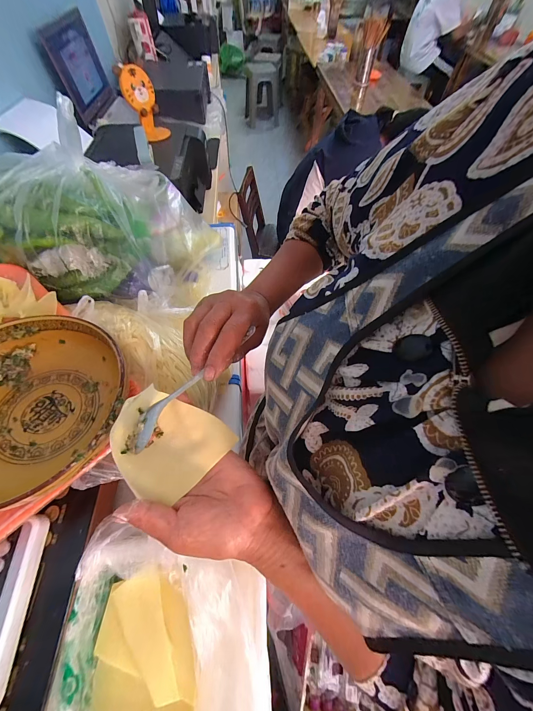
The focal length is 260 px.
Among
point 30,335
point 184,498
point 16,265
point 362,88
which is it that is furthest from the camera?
point 362,88

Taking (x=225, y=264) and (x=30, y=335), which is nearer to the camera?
(x=30, y=335)

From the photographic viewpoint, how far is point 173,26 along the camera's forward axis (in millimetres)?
1507

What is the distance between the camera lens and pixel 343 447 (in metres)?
0.181

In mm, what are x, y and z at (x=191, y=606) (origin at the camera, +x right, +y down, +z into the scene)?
(-75, 251, 263)

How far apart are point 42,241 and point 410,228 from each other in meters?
0.496

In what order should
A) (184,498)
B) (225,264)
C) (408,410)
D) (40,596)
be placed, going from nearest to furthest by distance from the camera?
(408,410) < (184,498) < (40,596) < (225,264)

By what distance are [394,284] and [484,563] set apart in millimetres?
147

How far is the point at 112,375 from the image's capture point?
1.137ft

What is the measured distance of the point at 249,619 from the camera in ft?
0.889

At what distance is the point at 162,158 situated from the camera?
0.795m

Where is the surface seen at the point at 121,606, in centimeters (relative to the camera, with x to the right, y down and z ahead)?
(-16.4, 28.5, 29.9)

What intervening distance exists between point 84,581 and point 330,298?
15.71 inches

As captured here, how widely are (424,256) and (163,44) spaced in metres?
1.857

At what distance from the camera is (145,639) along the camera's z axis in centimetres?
29.1

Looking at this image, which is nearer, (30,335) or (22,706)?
(22,706)

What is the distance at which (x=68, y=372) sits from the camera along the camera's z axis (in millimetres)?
356

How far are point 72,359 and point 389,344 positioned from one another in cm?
39.6

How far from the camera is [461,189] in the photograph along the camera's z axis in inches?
5.96

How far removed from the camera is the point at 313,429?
0.617ft

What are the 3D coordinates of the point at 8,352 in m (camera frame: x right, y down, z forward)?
(-0.336, -0.004, 0.341)

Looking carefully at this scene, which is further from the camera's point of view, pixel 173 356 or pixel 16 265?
pixel 16 265

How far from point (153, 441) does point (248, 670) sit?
23.5 centimetres
